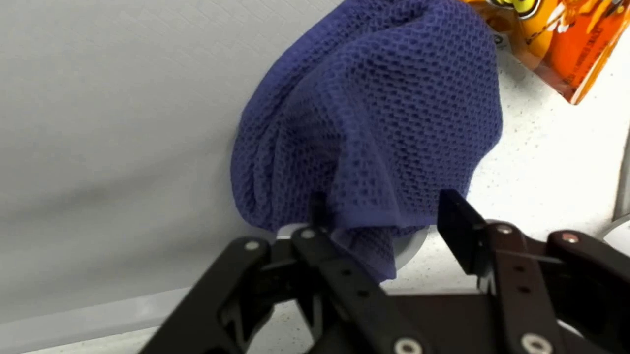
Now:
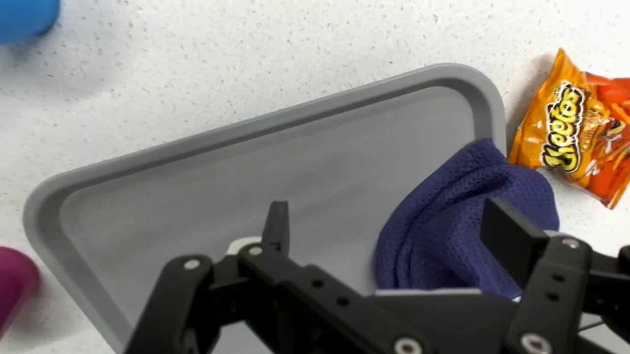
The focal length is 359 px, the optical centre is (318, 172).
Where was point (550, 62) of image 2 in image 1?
out of view
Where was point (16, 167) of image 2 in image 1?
out of view
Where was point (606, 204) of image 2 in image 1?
[570, 98]
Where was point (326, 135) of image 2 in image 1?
out of view
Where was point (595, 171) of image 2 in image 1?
[562, 26]
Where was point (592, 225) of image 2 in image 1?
[546, 149]
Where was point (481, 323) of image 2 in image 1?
on the gripper
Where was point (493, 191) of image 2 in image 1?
[403, 28]
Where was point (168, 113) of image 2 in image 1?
out of view
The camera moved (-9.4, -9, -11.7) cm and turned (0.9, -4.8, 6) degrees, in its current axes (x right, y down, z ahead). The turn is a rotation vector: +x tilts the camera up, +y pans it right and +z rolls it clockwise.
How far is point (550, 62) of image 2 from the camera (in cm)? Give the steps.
Match in image 1: out of view, so can't triangulate
Estimated depth ~ 30.1 cm
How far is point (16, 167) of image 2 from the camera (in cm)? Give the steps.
Match in image 1: out of view, so can't triangulate
Estimated depth ~ 29.3 cm
